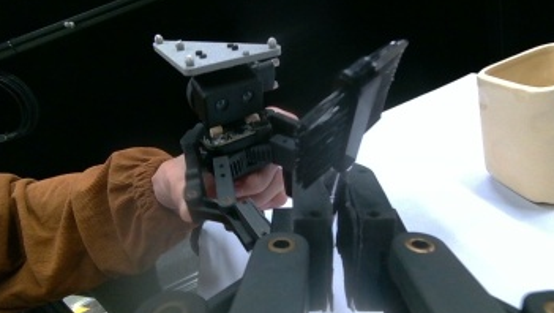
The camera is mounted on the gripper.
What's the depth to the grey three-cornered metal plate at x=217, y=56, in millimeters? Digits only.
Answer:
221
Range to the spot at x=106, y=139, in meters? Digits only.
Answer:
0.882
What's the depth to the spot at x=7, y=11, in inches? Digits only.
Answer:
29.6
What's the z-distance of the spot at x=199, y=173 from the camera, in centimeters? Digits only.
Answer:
22.2
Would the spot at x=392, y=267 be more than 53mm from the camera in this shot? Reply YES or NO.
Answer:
YES
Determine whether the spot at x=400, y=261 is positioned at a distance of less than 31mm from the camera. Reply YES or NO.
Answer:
NO
